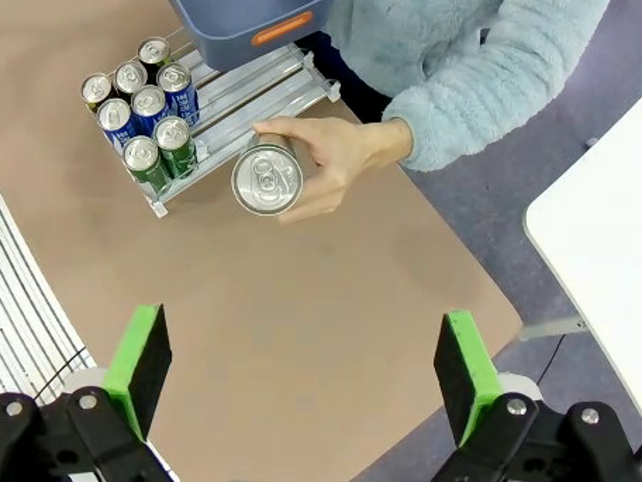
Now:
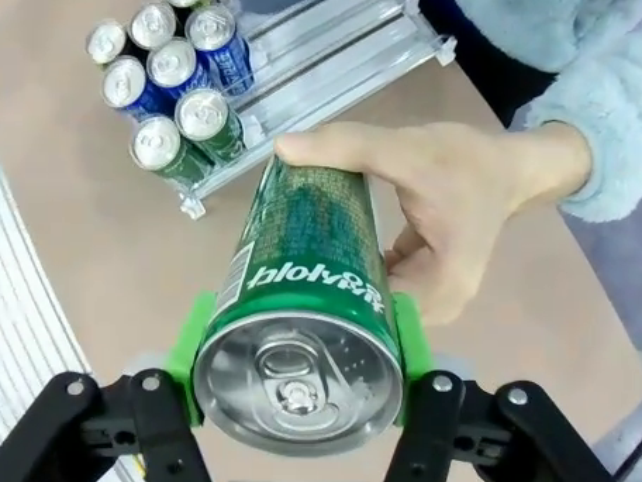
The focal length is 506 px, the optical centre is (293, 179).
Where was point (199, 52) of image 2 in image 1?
[167, 93]
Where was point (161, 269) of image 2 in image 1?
[135, 257]
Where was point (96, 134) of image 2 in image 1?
[79, 161]
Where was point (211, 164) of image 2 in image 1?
[172, 176]
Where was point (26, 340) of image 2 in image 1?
[12, 341]
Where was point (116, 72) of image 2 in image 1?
[107, 108]
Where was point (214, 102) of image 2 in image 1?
[179, 125]
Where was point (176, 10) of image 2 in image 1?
[146, 66]
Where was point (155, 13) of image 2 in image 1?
[131, 68]
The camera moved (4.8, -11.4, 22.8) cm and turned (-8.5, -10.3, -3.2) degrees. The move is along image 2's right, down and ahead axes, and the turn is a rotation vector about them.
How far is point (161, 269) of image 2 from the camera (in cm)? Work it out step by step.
In image 1: (135, 257)
Lens distortion: small
Without the rotation = (135, 257) rotated by (8.5, 10.3, 3.2) degrees = (230, 174)
Parallax in y = 174 - 269 = -95 px
Pixels from centre = 174 - 179 = -5 px
Depth = (focal length * move down - pixels from centre * move ahead) / parallax = (506 * (-11.4) - (-5) * 22.8) / (-95) = (-5768.4 - (-114)) / (-95) = -5654.4 / (-95) = 59.5 cm
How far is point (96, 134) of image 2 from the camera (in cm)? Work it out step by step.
In image 1: (79, 161)
Lens distortion: too large to triangulate
Estimated depth ~ 63.6 cm
